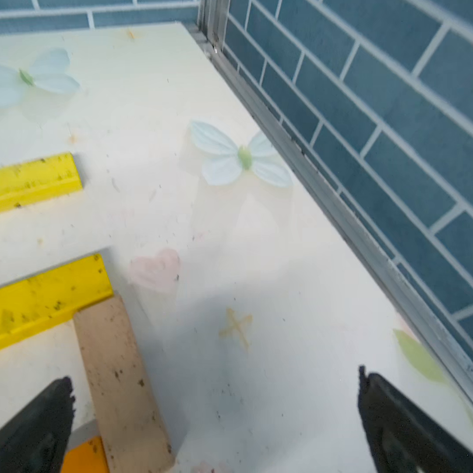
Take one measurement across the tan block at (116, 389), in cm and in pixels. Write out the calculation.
True size ≈ 2.9 cm
Opposite edges: (92, 397), (147, 381)
Size in the image = sqrt((147 - 92)^2 + (397 - 381)^2) = 57 px
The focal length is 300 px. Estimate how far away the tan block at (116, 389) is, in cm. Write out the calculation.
Depth = focal length * true size / size in the image = 300 * 2.9 / 57 = 15.3 cm
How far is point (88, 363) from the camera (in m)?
0.16
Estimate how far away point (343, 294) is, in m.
0.23
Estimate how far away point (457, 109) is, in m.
0.22
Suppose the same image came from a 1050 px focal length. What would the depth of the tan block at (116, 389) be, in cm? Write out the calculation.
Depth = focal length * true size / size in the image = 1050 * 2.9 / 57 = 53.4 cm
